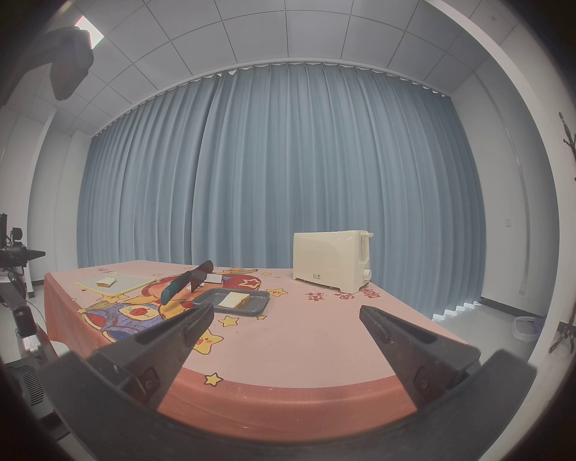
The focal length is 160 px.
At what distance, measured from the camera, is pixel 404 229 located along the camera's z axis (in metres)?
1.139

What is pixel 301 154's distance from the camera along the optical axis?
1210 millimetres

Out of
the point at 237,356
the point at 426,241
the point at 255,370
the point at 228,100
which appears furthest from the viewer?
the point at 228,100

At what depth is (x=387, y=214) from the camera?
45.39 inches

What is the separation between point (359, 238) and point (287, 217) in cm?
83.4

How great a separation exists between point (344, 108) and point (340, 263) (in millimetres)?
1532

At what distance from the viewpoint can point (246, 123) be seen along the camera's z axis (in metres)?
1.237

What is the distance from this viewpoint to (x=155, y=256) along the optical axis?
1.284 metres

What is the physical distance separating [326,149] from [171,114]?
1820 millimetres

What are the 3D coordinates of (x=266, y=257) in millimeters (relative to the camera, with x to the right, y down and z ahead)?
(-168, 204, 1195)

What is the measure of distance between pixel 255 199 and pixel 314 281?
0.934 metres

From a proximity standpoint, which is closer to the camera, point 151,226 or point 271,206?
point 271,206

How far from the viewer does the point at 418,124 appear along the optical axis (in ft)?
3.743

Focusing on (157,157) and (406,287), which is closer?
(406,287)

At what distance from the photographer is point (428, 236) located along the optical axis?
1.115 meters

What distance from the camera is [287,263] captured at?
1.189m

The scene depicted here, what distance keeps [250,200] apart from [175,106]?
5.248ft

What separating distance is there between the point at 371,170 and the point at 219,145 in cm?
134.7

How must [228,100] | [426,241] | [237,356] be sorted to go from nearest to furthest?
[237,356] < [426,241] < [228,100]

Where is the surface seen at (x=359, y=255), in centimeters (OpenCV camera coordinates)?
(18.0, 6.4, 37.9)

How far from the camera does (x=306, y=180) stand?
1.198m

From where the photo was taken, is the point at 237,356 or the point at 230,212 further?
the point at 230,212

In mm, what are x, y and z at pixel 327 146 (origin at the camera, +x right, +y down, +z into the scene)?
(322, -708, 1203)
